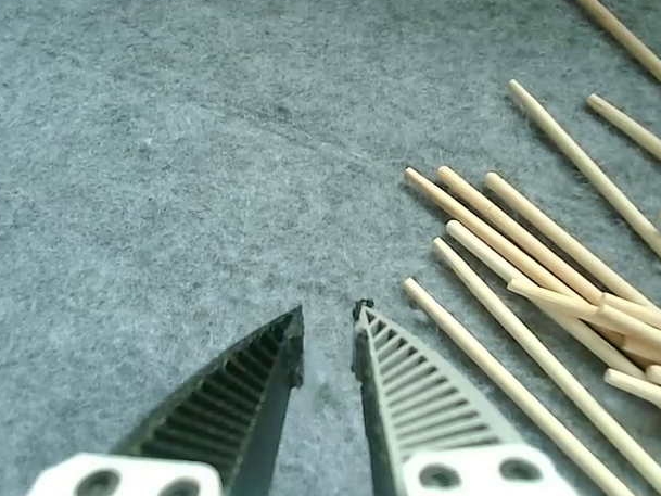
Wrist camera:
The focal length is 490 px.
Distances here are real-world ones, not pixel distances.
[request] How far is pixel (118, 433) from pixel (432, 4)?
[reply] 22.3 cm
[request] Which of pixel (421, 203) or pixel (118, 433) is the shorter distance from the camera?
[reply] pixel (118, 433)
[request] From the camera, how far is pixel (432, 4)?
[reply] 23.3 cm
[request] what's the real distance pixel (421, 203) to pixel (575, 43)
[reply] 10.8 cm
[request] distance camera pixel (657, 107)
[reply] 20.1 cm
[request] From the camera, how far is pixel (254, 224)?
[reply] 18.9 cm
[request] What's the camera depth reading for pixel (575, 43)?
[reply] 21.8 cm
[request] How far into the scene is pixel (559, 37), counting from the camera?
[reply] 22.0 cm
